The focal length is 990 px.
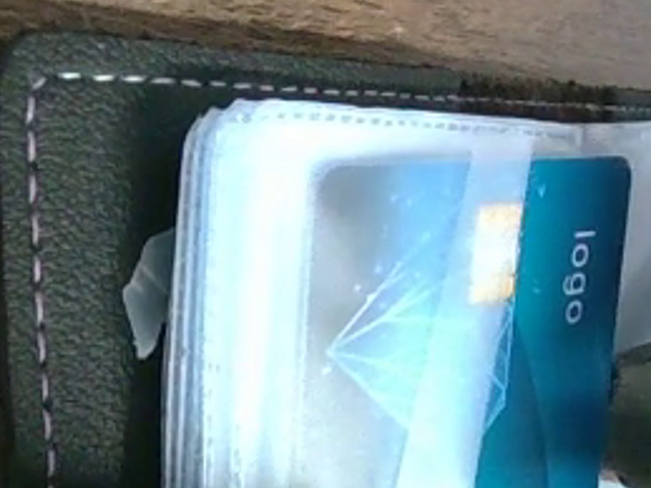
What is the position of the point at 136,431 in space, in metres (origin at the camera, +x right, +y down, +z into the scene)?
(-0.016, 0.016, 0.082)

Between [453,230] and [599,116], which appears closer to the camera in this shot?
[453,230]

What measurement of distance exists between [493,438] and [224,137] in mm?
53

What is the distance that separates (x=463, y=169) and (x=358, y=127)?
17 millimetres

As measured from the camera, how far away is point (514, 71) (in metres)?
0.130

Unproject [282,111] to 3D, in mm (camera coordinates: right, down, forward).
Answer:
(-4, -11, 85)

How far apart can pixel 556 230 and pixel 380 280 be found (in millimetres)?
29

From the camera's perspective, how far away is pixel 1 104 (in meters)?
0.071

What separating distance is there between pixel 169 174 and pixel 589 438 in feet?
0.245

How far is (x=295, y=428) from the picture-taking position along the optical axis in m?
0.091

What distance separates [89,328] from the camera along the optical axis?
0.256ft

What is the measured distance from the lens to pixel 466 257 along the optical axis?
0.346 feet

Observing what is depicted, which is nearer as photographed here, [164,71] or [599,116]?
[164,71]

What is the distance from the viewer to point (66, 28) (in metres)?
0.079

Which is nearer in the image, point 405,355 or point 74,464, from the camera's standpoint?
point 74,464

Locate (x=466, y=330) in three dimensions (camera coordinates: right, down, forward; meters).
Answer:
(0.015, 0.009, 0.107)

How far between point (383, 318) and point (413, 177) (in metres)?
0.014

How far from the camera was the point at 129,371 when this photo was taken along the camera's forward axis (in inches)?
3.19

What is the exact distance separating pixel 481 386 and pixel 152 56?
0.054 meters

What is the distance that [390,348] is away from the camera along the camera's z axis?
0.327 feet

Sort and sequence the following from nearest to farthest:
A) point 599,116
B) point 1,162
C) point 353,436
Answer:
point 1,162
point 353,436
point 599,116

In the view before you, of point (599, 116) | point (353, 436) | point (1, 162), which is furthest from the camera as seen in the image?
point (599, 116)

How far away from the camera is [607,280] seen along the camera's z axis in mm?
126
